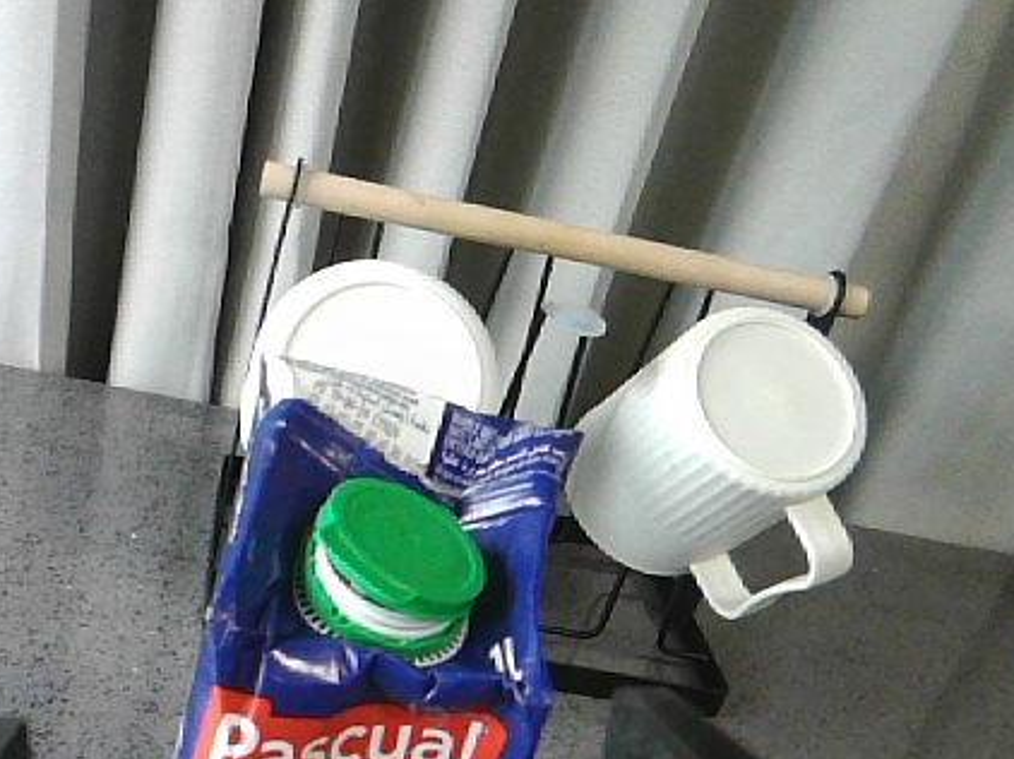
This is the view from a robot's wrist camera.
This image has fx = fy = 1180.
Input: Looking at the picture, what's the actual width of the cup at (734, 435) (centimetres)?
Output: Approx. 11.4 centimetres
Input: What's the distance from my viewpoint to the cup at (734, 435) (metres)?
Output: Approx. 0.418 metres
